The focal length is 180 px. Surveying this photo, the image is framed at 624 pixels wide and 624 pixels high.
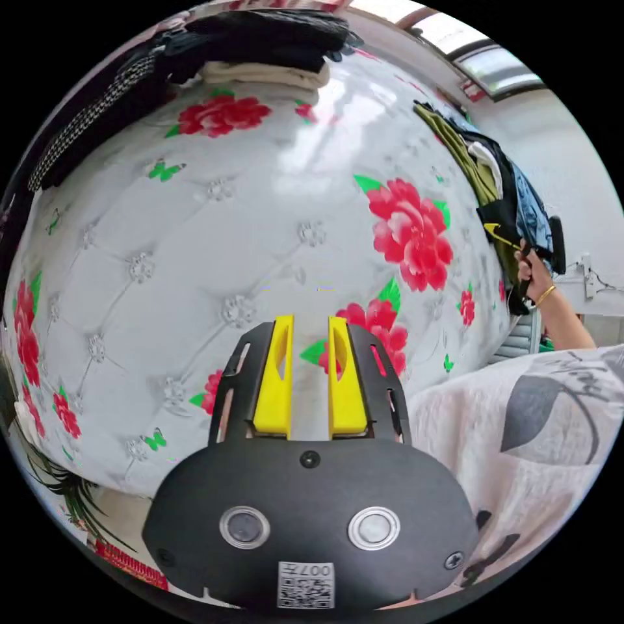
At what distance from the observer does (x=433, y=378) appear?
0.247 meters

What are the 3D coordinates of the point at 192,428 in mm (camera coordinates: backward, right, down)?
(-145, -130, 117)

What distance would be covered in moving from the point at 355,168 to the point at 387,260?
0.136 m

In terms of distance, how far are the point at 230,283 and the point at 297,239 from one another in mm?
79

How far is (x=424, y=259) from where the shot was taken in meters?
0.233

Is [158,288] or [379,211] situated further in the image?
[379,211]

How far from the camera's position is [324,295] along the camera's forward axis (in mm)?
186

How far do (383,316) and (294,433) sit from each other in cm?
17.2

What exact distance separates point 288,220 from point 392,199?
16.0cm

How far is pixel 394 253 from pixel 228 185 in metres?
0.212

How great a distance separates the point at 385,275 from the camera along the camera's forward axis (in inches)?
8.26

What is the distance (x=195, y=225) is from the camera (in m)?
0.143

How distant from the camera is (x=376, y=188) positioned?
20.5 centimetres

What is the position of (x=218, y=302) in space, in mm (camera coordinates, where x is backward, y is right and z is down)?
(-155, -89, -13)

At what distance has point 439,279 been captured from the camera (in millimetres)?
245

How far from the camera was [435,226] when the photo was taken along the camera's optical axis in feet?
0.798

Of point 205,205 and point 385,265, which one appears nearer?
point 205,205

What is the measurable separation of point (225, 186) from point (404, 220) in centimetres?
23.2

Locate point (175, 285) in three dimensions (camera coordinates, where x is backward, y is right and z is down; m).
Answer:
(-0.141, -0.131, -0.030)

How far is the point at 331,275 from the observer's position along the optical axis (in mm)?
188

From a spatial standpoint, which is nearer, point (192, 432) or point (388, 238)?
point (192, 432)
